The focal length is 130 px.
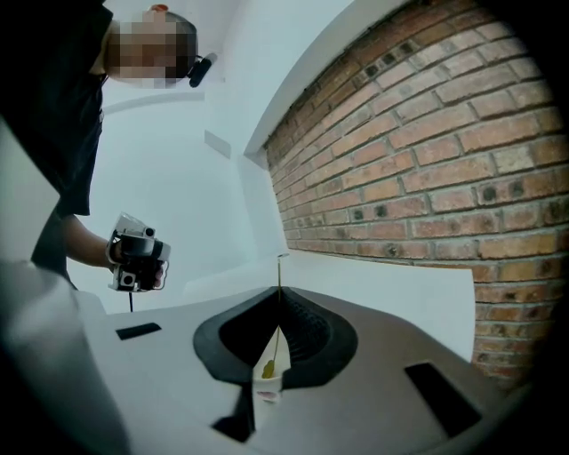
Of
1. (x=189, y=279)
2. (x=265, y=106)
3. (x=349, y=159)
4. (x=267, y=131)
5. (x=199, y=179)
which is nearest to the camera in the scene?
(x=349, y=159)

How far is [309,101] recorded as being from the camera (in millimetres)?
443

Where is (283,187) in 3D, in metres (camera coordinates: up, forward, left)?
(0.218, 0.763, 0.006)

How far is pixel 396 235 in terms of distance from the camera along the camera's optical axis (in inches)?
12.65

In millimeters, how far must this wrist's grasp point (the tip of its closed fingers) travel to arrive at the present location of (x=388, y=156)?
422

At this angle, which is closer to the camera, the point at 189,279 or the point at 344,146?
the point at 344,146

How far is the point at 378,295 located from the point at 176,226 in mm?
1016

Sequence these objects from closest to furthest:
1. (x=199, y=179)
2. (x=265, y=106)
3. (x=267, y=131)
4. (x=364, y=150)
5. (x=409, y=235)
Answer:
(x=409, y=235) → (x=364, y=150) → (x=265, y=106) → (x=267, y=131) → (x=199, y=179)

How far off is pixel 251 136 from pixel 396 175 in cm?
67.3

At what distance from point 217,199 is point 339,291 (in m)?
0.848

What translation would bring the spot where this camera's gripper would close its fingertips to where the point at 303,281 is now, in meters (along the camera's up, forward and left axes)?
(-0.126, 0.308, -0.070)

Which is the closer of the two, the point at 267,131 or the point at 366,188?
the point at 366,188

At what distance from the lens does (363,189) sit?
1.260 ft

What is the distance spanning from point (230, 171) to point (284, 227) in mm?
546

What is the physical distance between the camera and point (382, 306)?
0.215 meters

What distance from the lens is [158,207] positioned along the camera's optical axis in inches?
26.96

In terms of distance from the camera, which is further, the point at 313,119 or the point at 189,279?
the point at 189,279

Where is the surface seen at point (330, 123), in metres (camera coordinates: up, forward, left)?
(0.375, 0.409, -0.168)

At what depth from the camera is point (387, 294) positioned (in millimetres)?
236

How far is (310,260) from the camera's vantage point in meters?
0.564

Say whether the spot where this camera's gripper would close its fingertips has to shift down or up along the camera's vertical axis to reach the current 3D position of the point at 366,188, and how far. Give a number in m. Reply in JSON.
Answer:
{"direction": "up", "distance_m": 0.167}

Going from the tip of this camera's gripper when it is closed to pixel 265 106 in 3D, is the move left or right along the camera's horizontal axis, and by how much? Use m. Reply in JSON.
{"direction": "left", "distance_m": 0.072}

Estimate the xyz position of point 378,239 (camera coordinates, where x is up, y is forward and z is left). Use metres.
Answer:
(-0.044, 0.374, -0.296)

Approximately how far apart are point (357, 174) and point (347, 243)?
251 millimetres

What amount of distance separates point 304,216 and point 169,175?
926 millimetres

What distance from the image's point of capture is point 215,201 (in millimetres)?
822

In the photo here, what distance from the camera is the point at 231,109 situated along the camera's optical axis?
762 mm
